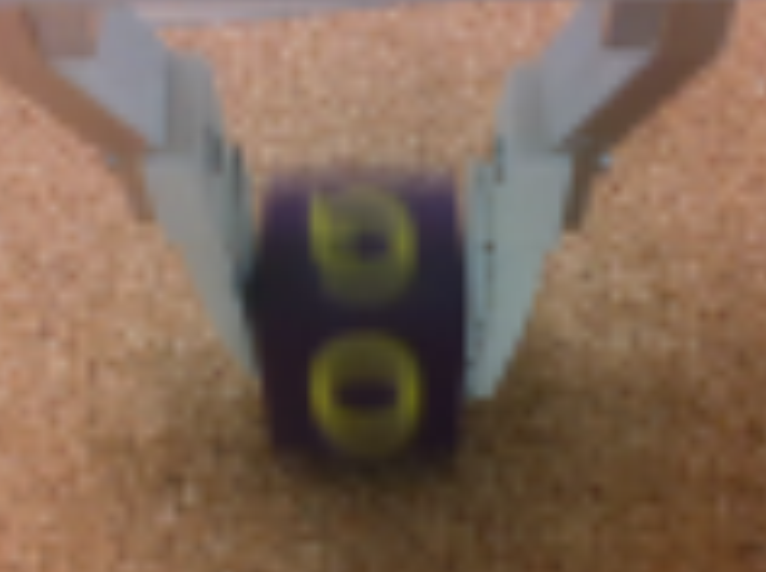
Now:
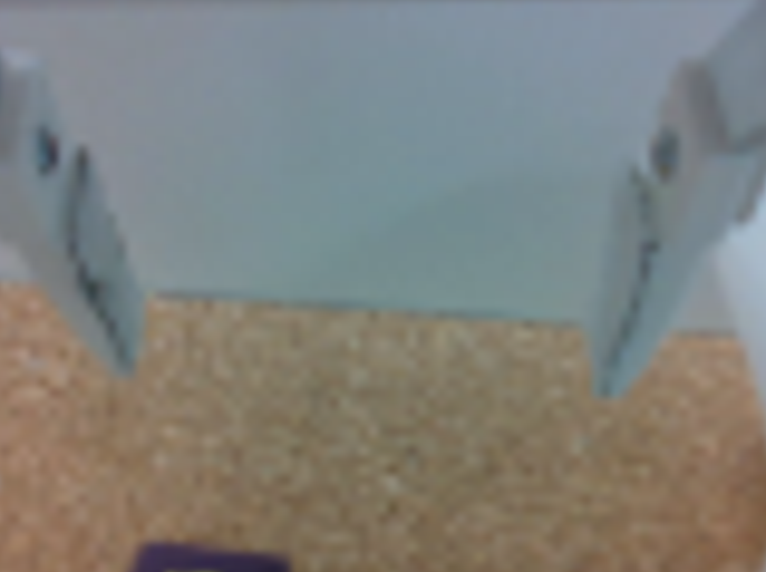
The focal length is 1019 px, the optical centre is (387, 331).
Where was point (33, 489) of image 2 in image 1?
[134, 233]
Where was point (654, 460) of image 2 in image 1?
out of view
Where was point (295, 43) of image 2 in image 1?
out of view
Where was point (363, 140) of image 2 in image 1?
out of view
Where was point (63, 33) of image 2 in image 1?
out of view
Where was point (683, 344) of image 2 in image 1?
out of view
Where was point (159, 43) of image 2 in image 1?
out of view
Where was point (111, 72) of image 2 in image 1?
out of view
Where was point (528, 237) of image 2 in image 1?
out of view
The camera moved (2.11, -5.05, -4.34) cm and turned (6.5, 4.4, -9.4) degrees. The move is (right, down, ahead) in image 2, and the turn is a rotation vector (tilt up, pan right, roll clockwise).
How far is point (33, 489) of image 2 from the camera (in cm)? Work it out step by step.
Match in image 1: (134, 233)
Lens distortion: small
Without the rotation = (134, 233) rotated by (-6.5, -4.4, 9.4) degrees = (62, 301)
Parallax in y = 301 - 489 = -188 px
Pixels from centre = 301 - 331 = -30 px
Depth = (focal length × move down - pixels from centre × move ahead) / parallax = (1019 × (-5.05) - (-30) × (-4.34)) / (-188) = (-5145.95 - 130.2) / (-188) = -5276.15 / (-188) = 28.1 cm
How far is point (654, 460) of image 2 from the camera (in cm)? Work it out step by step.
Match in image 1: out of view, so can't triangulate
Depth by eye ≈ 30.5 cm
